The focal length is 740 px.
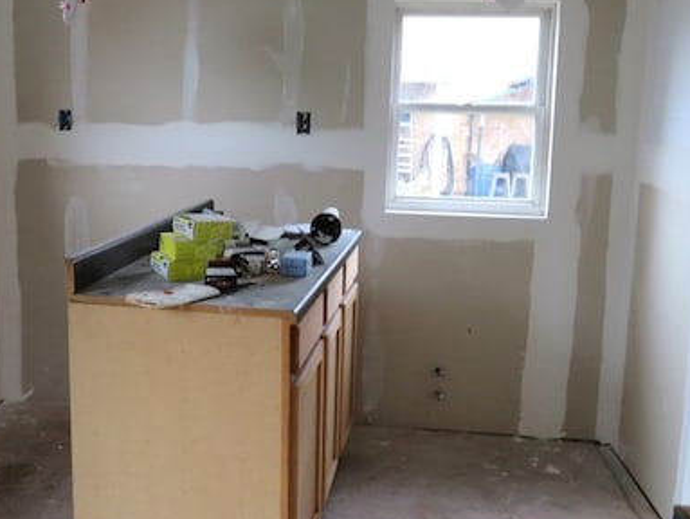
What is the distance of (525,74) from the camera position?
11.6 feet

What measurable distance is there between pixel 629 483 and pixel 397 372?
1.08 metres

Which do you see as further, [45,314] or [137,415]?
[45,314]

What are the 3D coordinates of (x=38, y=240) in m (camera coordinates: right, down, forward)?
(-1.56, -0.09, 3.63)

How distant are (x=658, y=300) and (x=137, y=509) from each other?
219 centimetres

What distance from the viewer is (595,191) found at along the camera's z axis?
11.5 ft

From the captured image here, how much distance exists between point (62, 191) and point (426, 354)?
1.97 m

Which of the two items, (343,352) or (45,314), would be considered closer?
(343,352)

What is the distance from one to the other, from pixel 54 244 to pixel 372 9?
194 cm

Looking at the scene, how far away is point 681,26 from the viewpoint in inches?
116

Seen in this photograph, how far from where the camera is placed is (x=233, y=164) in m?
3.57

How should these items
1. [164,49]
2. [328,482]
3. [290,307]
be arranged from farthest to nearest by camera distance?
[164,49] → [328,482] → [290,307]

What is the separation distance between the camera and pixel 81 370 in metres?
2.06

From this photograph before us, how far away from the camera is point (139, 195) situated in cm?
360

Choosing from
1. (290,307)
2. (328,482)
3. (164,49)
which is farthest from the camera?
(164,49)

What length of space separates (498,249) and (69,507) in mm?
2174

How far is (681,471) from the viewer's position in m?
2.81

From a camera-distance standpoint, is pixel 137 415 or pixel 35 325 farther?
pixel 35 325

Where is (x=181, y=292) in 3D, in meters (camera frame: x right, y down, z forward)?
(-0.47, 0.09, 2.07)

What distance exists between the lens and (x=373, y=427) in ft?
12.3

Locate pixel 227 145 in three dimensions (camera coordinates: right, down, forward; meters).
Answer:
(-0.57, -0.56, 3.55)

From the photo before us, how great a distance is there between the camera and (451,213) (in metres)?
3.58

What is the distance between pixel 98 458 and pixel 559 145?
95.5 inches
